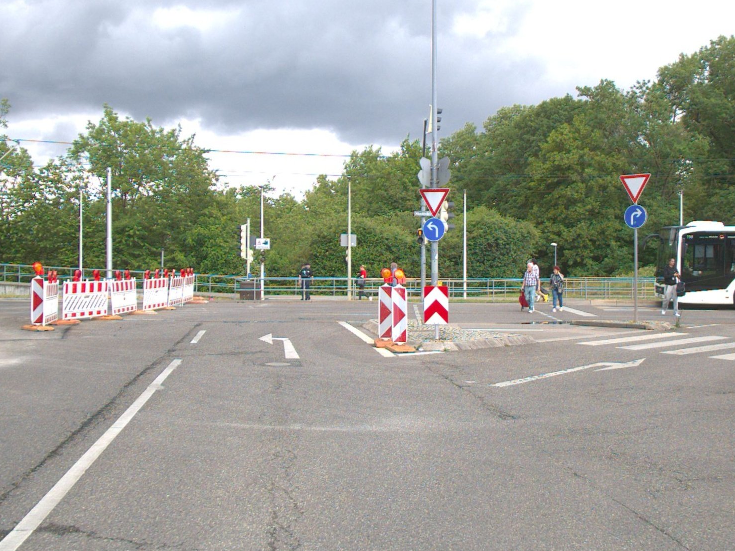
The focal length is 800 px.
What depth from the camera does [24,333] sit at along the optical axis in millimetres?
18492

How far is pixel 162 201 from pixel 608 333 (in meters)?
35.8

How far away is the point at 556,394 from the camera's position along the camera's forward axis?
10.3 metres

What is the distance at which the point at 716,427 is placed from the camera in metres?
8.30

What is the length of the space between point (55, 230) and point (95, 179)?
5.35 m

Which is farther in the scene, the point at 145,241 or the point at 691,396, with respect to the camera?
the point at 145,241

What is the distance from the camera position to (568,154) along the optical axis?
73.3 meters

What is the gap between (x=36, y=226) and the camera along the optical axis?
161 feet

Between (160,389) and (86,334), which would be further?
(86,334)

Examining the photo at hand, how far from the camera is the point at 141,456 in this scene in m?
6.59

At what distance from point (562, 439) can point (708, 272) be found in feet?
77.6

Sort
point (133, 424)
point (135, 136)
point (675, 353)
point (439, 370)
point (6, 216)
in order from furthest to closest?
point (135, 136)
point (6, 216)
point (675, 353)
point (439, 370)
point (133, 424)

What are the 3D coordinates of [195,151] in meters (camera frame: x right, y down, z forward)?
(-11.84, -8.16, 55.55)

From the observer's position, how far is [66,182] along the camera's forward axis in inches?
1988

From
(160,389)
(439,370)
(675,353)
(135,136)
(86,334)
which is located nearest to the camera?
(160,389)

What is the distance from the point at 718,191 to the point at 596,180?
40.0 ft

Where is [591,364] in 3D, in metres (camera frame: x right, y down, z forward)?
(3.80, 1.45, 13.60)

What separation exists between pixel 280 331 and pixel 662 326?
971cm

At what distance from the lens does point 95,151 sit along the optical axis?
50.4m

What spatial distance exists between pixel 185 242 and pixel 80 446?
143 ft

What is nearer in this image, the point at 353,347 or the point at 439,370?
the point at 439,370

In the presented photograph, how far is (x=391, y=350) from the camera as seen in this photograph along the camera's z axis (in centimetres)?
1593

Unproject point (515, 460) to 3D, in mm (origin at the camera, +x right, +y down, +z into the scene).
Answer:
(1255, 1495, 6826)
